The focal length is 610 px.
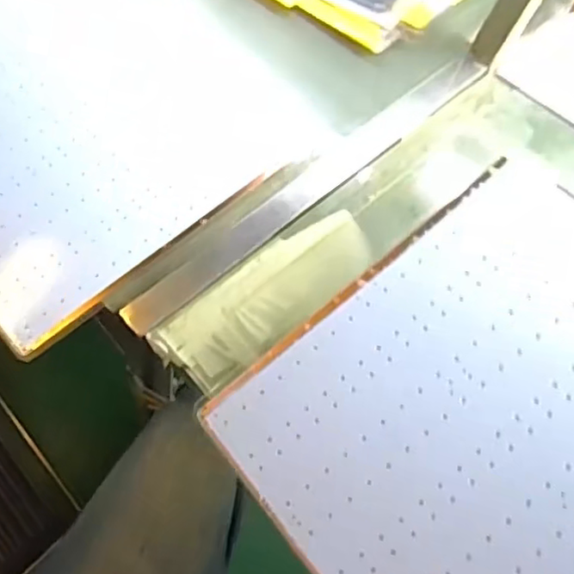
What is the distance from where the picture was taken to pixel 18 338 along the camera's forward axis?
46.9 cm

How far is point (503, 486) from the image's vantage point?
1.609 ft

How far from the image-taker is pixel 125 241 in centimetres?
53.0

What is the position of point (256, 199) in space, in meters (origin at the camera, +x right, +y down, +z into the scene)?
(-0.033, -0.086, 0.580)

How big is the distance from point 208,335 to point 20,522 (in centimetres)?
45.1

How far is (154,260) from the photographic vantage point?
20.93 inches

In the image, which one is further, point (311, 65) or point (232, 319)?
point (311, 65)

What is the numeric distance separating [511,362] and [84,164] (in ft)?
1.291

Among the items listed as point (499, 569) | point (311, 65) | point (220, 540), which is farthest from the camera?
point (311, 65)

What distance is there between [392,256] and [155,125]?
261mm

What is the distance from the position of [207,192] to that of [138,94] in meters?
0.146

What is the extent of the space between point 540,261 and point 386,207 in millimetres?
138

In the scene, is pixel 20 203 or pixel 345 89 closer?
pixel 20 203

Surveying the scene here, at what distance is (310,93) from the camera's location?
654 millimetres

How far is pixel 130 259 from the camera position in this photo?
20.69 inches

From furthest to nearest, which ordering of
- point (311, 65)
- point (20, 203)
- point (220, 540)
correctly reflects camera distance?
point (311, 65), point (220, 540), point (20, 203)

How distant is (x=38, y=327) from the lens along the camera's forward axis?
47.4 centimetres

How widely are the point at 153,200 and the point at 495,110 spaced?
0.375m

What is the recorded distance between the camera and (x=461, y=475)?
0.491 m

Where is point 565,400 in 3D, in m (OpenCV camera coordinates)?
(0.187, 0.075, 0.506)

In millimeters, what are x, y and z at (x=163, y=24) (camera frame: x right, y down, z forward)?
(-144, -307, 665)

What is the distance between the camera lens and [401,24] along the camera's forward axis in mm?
702
